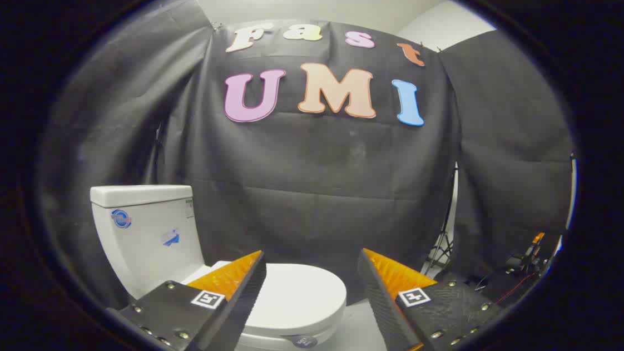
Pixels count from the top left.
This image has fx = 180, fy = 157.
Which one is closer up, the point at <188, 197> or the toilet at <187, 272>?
The toilet at <187, 272>.
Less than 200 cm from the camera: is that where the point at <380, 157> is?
Yes.
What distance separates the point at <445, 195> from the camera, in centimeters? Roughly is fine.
Approximately 77 cm.
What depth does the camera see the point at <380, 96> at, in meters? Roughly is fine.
Approximately 0.80 m.
